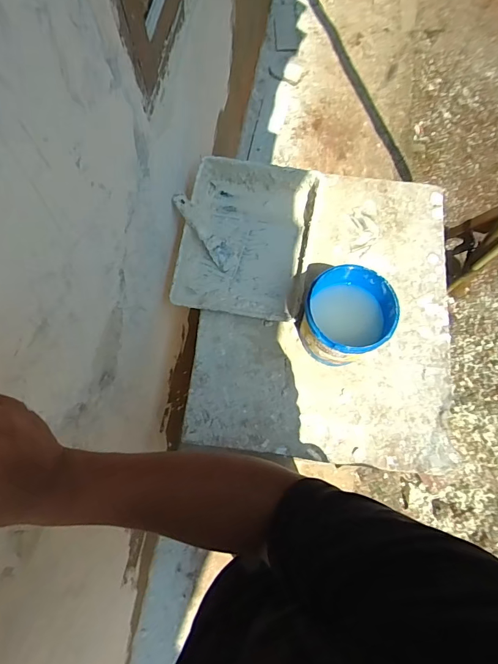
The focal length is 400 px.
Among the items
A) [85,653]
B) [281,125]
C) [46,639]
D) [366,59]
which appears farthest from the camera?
[366,59]

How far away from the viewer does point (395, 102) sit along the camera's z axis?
184.0cm

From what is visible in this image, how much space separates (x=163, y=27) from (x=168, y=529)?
2.700 feet

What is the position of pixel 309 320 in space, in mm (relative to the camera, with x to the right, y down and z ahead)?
(110, -20, 718)

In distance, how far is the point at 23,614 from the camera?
0.53 metres

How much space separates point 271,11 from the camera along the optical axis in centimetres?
201.0

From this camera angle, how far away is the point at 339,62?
1928 mm

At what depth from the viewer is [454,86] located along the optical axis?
77.79 inches

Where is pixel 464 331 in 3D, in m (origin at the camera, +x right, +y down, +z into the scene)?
(0.849, -0.004, 1.568)

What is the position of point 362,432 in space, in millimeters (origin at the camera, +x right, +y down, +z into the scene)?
(230, 204, 804)

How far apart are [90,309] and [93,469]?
13.05 inches

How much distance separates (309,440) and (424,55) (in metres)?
2.20

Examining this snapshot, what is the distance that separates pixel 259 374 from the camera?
834 millimetres

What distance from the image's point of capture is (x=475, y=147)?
182.1cm

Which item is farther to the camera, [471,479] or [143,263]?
[471,479]

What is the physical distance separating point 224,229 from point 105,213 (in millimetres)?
381

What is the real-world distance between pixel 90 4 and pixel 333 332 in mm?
583

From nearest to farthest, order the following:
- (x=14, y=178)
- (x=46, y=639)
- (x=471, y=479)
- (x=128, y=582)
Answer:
(x=14, y=178), (x=46, y=639), (x=128, y=582), (x=471, y=479)

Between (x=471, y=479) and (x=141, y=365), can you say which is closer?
(x=141, y=365)

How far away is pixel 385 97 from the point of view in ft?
6.11

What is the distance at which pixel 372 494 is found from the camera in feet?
4.27

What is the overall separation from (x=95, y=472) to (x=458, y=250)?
64.62 inches

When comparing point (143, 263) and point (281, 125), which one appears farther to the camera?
point (281, 125)
